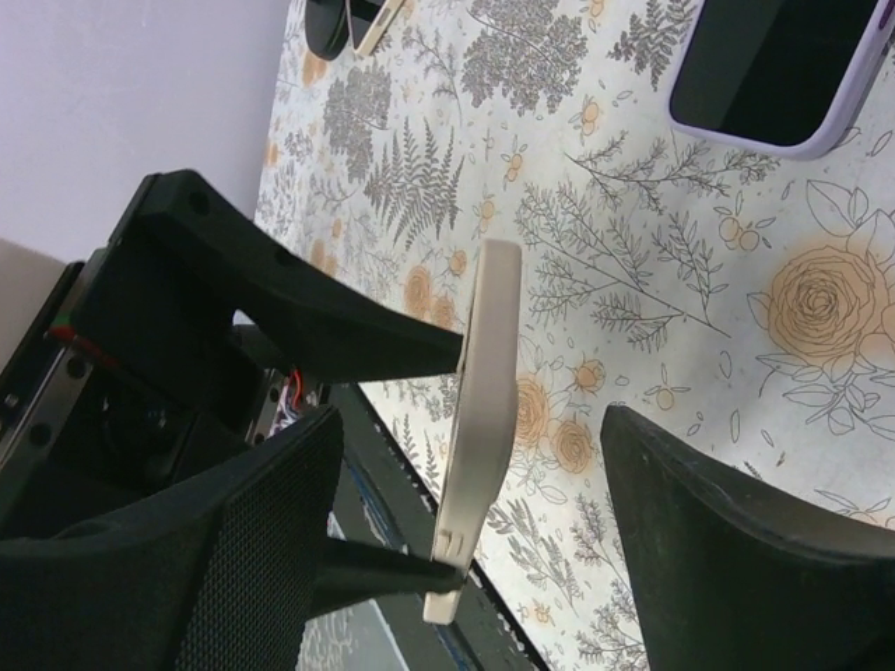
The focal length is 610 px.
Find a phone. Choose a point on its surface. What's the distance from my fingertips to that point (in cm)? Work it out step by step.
Where the fingertips would meet: at (473, 416), depth ≈ 14.9 cm
Phone: at (778, 63), depth ≈ 21.5 cm
Forward = object depth - fingertip depth = 21.5 - 14.9 = 6.6 cm
Right of the fingertips ≈ 10.9 cm
Down from the fingertips ≈ -11.8 cm
Distance = √(forward² + right² + down²) = √(6.6² + 10.9² + (-11.8)²) = 17.4 cm
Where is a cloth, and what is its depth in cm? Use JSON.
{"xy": [806, 306], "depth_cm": 21.8}
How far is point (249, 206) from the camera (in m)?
0.849
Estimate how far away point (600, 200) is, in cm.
30.1
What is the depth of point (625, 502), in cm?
12.6
